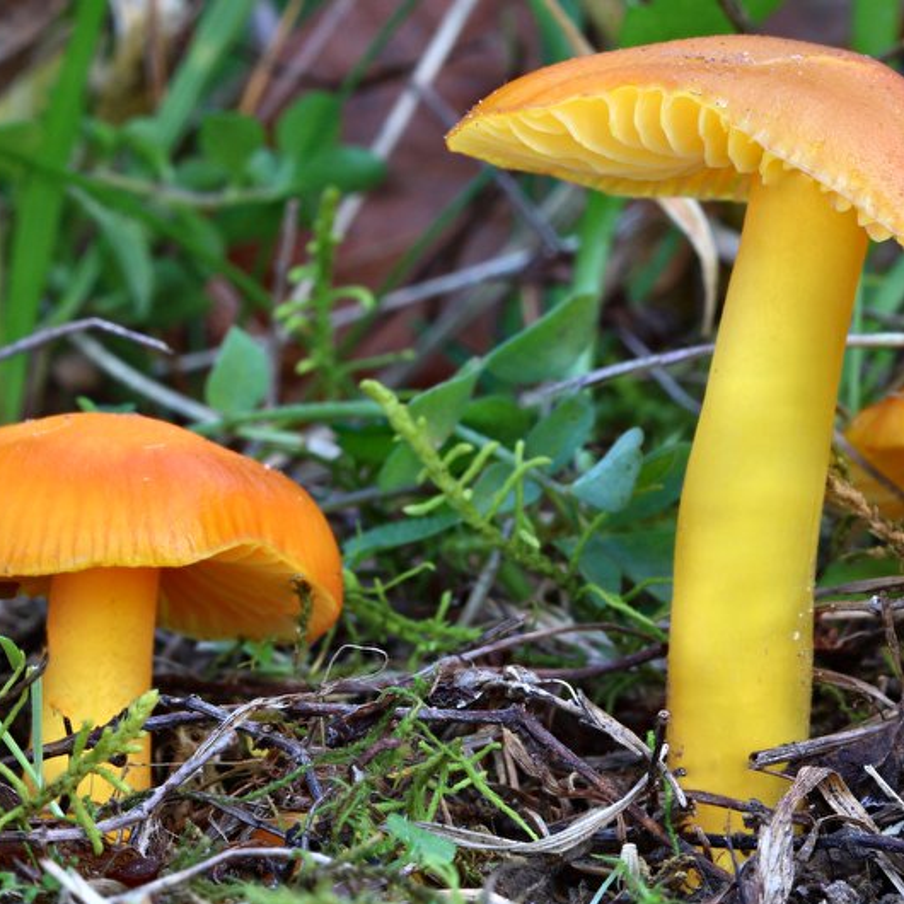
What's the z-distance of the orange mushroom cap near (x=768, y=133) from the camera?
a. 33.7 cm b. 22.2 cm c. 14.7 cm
c.

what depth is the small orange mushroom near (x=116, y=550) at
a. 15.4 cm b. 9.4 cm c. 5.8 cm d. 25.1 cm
a.

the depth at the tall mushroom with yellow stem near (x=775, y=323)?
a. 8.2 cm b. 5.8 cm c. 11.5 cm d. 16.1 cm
d.

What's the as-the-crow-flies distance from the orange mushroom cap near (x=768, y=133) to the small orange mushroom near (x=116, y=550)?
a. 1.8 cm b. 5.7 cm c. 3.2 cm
b.

